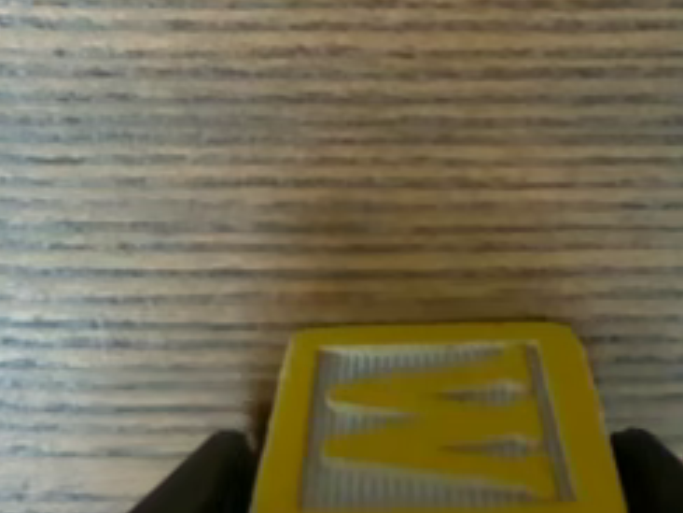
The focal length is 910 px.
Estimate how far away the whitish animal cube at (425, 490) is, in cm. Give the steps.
True size: about 3.1 cm
Edges: (256, 490), (620, 490)
Apparent size = 620 - 256 = 364 px
Depth = focal length * true size / apparent size = 910 * 3.1 / 364 = 7.8 cm
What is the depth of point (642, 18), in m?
0.09
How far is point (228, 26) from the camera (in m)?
0.08
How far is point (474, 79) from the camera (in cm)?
8.6
